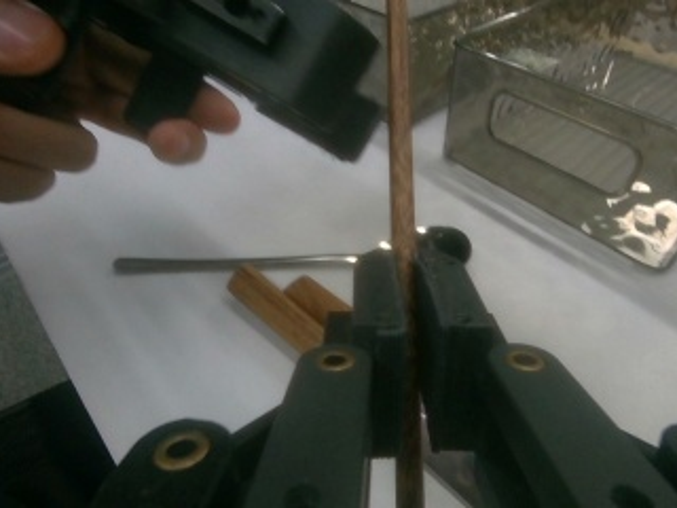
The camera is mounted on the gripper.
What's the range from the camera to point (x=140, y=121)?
Approximately 6.0 inches
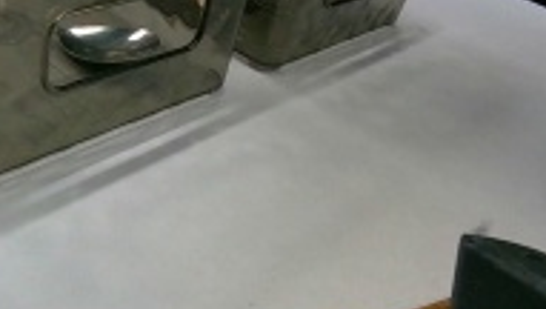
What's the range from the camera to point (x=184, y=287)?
Approximately 8.1 inches
